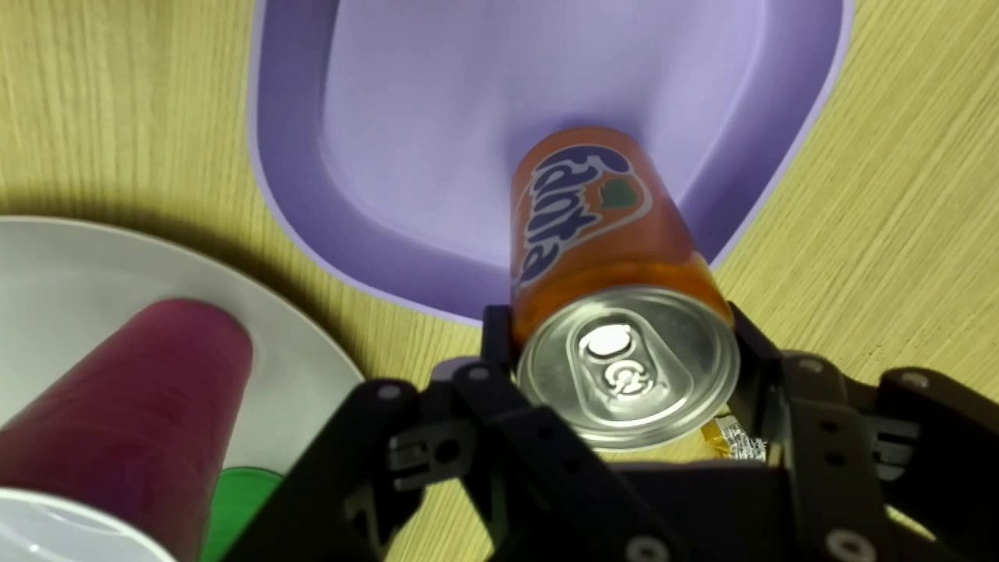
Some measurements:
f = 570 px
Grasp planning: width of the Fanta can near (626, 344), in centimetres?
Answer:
5.1 cm
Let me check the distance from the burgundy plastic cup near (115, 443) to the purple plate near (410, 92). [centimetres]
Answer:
15.4 cm
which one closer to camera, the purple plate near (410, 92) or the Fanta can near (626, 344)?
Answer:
The Fanta can
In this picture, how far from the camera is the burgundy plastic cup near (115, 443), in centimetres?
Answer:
17.9 cm
